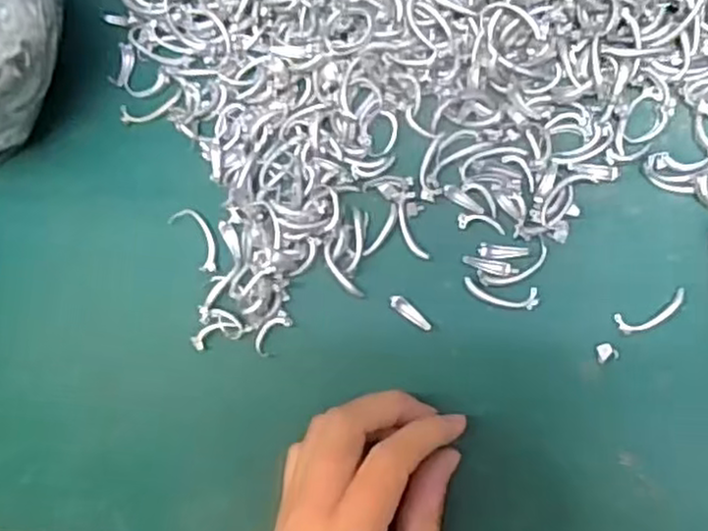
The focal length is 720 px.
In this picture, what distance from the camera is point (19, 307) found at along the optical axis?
12.94 inches

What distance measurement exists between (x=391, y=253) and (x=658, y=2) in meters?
0.150

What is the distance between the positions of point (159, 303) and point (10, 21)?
125 mm

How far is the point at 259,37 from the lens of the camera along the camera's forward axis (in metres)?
0.319

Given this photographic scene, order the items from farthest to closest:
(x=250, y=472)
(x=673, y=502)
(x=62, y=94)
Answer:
1. (x=62, y=94)
2. (x=250, y=472)
3. (x=673, y=502)

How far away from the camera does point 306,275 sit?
307 millimetres

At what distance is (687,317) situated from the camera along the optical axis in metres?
0.281

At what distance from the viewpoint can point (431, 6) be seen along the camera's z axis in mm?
302

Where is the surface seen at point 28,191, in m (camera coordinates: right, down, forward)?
(-0.149, -0.034, 0.332)

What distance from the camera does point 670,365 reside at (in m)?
0.281

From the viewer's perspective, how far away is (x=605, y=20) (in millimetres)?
286

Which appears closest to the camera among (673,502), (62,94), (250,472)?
(673,502)

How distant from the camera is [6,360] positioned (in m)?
0.330

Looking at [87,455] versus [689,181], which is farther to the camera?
[87,455]

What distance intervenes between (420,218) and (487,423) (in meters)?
0.089

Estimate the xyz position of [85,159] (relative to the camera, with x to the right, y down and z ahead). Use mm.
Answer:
(-122, -48, 331)

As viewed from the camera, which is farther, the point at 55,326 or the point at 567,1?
the point at 55,326

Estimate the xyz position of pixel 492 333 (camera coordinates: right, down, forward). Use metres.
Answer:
(0.057, 0.028, 0.294)

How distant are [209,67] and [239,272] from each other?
0.094 meters

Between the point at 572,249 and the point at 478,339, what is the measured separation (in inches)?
2.10

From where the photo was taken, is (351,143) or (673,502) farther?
(351,143)

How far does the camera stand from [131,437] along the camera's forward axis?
31.8 cm

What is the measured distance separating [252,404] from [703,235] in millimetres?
197
